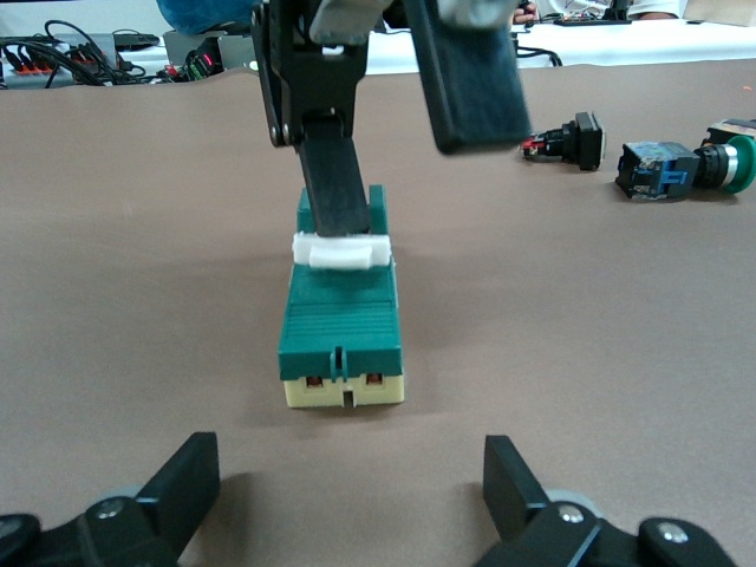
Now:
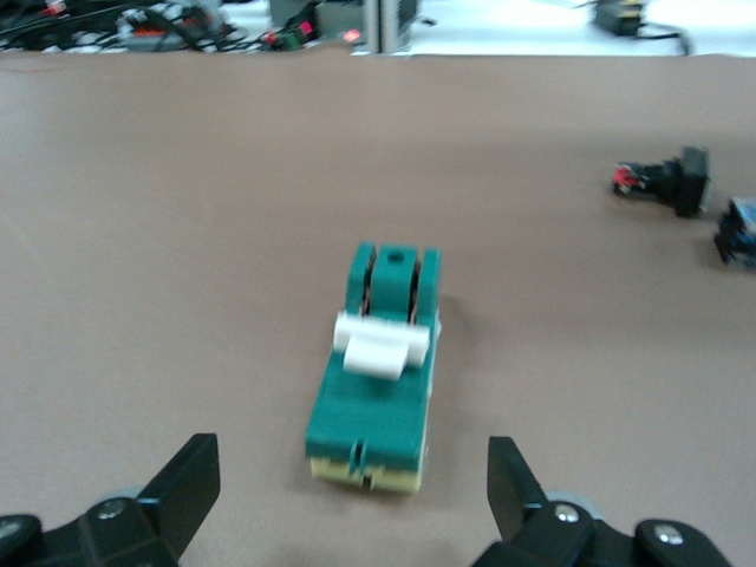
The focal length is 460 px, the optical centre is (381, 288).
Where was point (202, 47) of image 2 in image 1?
[98, 83]
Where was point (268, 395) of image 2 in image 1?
[224, 348]
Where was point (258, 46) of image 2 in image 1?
[159, 80]
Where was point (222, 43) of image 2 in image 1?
[120, 78]
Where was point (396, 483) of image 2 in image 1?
[379, 393]
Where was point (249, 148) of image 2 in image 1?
[165, 155]
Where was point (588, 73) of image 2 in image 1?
hidden
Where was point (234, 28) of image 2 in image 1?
[132, 66]
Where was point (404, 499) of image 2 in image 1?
[389, 411]
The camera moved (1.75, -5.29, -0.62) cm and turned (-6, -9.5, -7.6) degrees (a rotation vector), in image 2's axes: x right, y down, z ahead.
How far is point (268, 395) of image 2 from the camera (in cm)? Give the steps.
Match in image 1: (224, 348)
Lens distortion: small
Corrected for the turn = (224, 348) rotated by (6, 9.5, 7.6) degrees = (303, 283)
Shift in y = 283 - 395 = -112 px
Pixels from centre = 283 - 288 = -5 px
Depth = (focal length * move down - pixels from centre * move ahead) / shift = (460 * (-5.29) - (-5) * (-0.62)) / (-112) = (-2433.4 - 3.1) / (-112) = -2436.5 / (-112) = 21.8 cm
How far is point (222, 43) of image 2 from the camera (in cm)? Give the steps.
Match in image 1: (120, 78)
Lens distortion: small
Corrected for the turn = (120, 78) rotated by (6, 9.5, 7.6) degrees = (233, 7)
Shift in y = 7 - 43 = -36 px
Pixels from centre = 7 - 288 = -281 px
Depth = (focal length * move down - pixels from centre * move ahead) / shift = (460 * (-5.29) - (-281) * (-0.62)) / (-36) = (-2433.4 - 174.22) / (-36) = -2607.62 / (-36) = 72.4 cm
